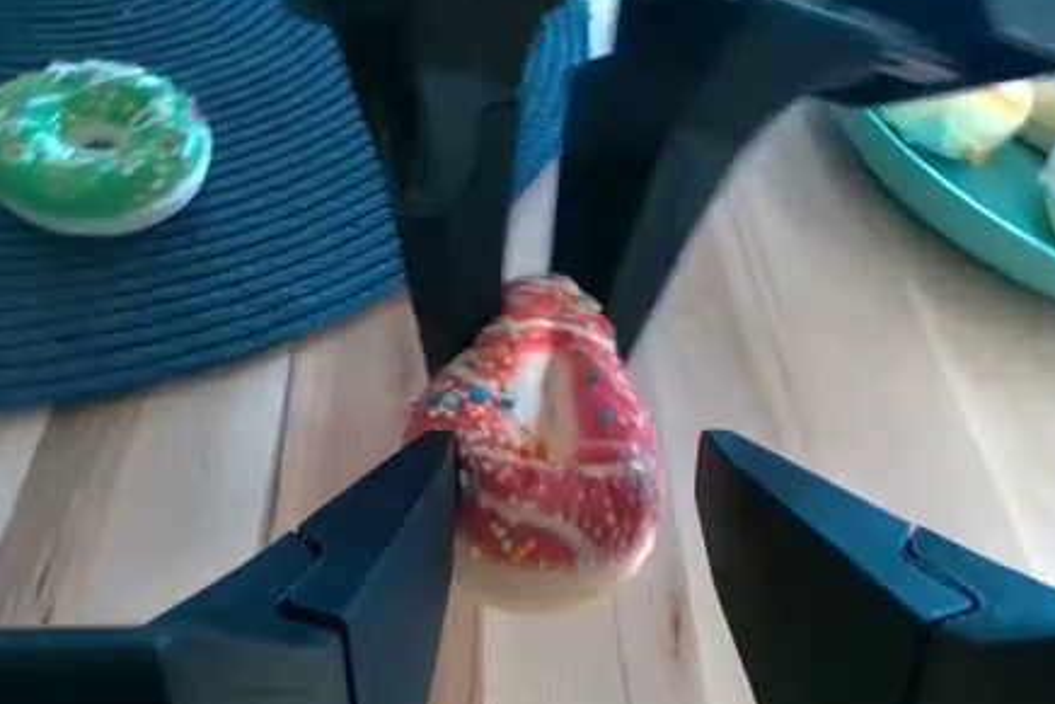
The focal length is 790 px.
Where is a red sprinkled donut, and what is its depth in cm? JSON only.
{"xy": [535, 400], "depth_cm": 11.3}
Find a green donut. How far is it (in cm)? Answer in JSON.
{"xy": [90, 131], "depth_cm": 18.0}
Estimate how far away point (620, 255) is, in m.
0.130
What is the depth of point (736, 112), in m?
0.123
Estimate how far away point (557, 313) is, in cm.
12.2
